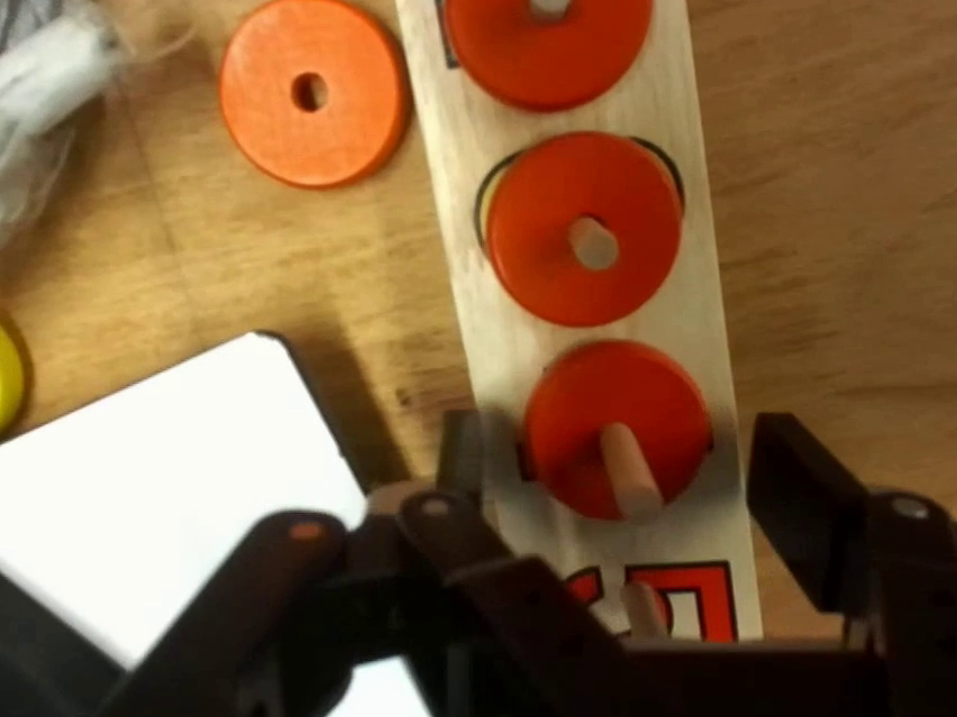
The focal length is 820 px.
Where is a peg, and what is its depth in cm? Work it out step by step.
Position in the image: (627, 469)
Edges: (610, 423), (644, 513)
Size in pixels = √((644 - 610)² + (513 - 423)²) = 96 px
Real size ≈ 1.7 cm
Depth = focal length × real size / size in pixels = 820 × 1.7 / 96 = 14.5 cm
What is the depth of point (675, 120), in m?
0.14
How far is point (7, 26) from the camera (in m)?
0.15
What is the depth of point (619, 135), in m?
0.14
